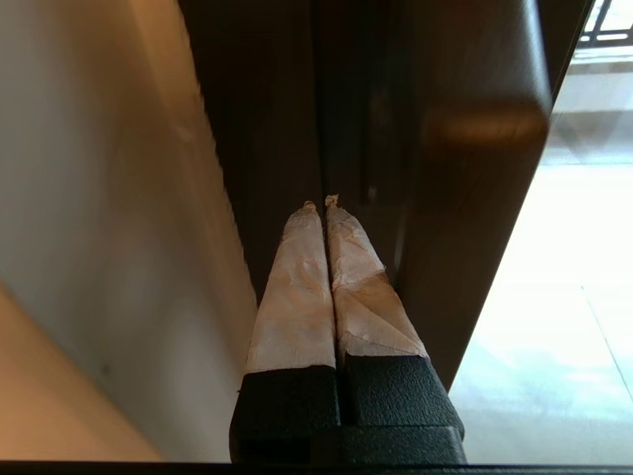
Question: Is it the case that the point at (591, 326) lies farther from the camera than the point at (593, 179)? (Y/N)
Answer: N.

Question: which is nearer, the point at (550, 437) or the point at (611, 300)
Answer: point at (550, 437)

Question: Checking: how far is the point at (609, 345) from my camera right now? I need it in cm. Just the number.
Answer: 116.9

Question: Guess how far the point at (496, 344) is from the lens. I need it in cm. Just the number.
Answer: 116.8

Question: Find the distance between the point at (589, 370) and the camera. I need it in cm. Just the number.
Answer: 112.4

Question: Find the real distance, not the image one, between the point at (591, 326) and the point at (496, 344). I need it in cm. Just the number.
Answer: 26.3

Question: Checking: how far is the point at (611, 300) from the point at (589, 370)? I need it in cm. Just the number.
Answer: 24.6

